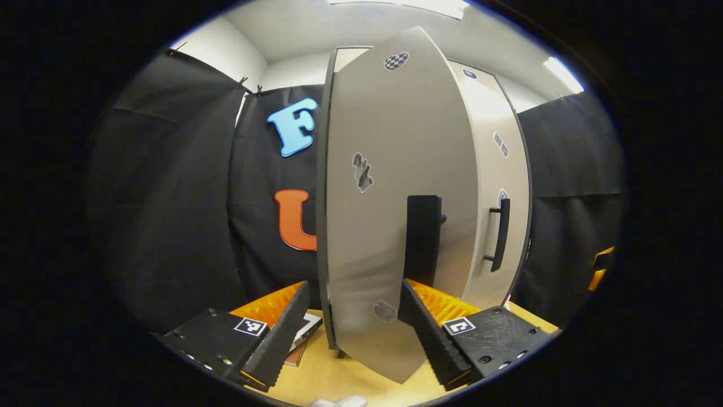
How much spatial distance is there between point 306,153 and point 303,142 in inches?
2.70

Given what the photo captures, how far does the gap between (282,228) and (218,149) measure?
0.536 meters

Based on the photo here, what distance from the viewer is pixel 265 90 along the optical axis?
0.769 metres

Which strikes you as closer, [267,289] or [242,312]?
[242,312]

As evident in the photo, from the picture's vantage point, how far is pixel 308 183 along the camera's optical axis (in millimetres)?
804

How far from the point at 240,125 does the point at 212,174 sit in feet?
1.202

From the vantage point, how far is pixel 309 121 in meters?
0.791

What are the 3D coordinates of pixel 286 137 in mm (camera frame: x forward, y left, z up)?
(783, 368, 385)

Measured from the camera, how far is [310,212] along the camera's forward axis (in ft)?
2.643

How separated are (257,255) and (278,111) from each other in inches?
33.69

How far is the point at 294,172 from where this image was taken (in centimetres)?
79.5

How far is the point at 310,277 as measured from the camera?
800 mm

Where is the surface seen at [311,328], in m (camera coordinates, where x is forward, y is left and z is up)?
(0.479, 0.171, -0.487)

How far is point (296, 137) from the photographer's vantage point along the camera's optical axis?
79.0 cm

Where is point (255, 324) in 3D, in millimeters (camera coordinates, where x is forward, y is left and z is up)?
(60, 52, -68)

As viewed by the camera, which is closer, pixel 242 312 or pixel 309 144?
pixel 242 312

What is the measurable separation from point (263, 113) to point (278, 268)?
929mm

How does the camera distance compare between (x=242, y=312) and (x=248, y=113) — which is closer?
(x=242, y=312)

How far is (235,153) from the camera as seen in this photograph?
0.736 metres

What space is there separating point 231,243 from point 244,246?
71 millimetres

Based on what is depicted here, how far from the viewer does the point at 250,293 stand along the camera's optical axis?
0.760 m
